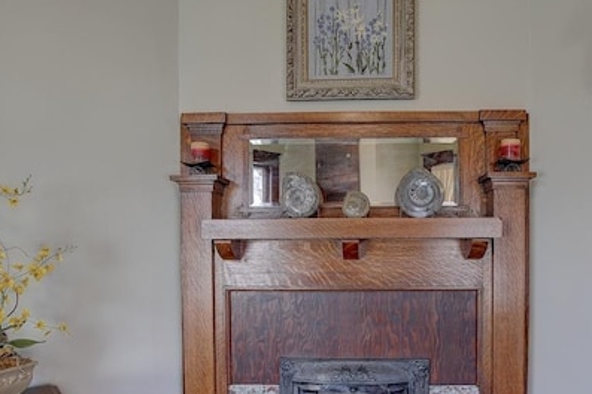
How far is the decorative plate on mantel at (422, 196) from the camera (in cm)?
197.2
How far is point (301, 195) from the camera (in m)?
1.984
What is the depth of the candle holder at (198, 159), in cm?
192.9
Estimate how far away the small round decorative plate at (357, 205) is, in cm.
197.2
